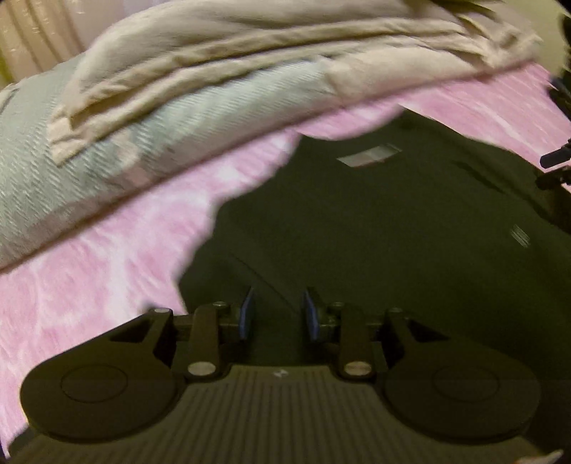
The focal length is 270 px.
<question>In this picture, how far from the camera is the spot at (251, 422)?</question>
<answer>44 mm.</answer>
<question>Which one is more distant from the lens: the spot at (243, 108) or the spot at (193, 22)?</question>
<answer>The spot at (243, 108).</answer>
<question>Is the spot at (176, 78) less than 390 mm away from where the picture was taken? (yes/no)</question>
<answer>Yes.</answer>
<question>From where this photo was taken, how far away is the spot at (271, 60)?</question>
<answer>296 mm.</answer>
